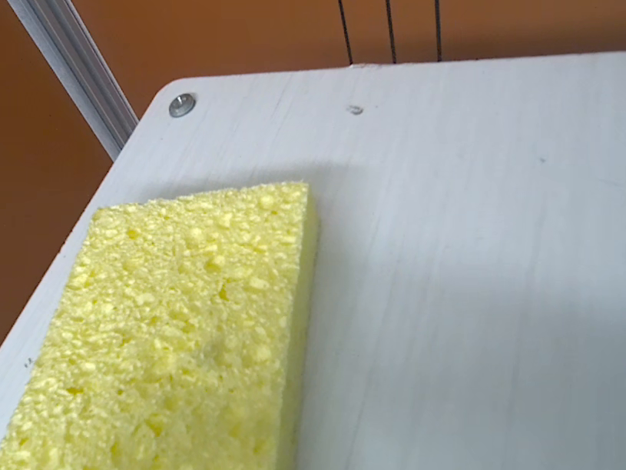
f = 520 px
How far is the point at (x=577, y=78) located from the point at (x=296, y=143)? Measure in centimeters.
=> approximately 8.7 centimeters
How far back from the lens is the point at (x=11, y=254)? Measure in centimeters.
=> approximately 56.3 centimeters
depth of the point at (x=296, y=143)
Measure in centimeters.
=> approximately 19.0 centimeters
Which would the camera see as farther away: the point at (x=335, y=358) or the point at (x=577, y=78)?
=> the point at (x=577, y=78)
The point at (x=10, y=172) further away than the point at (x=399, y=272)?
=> yes
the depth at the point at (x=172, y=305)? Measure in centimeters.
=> approximately 13.5 centimeters
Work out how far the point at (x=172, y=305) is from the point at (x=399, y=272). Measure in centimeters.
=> approximately 6.2 centimeters
